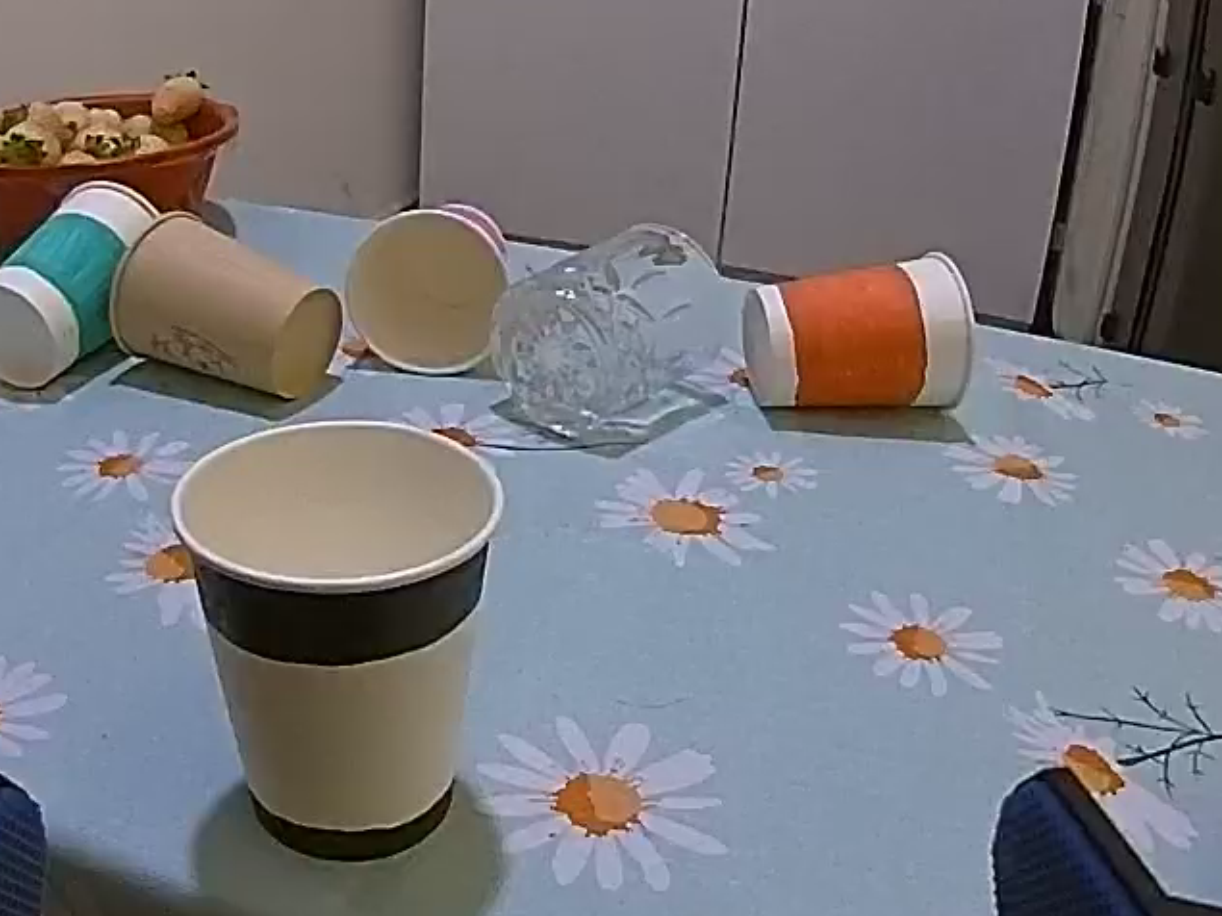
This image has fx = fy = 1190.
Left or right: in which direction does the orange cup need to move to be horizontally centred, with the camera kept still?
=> Left
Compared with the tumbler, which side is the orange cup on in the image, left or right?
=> Right
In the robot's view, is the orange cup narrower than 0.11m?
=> Yes
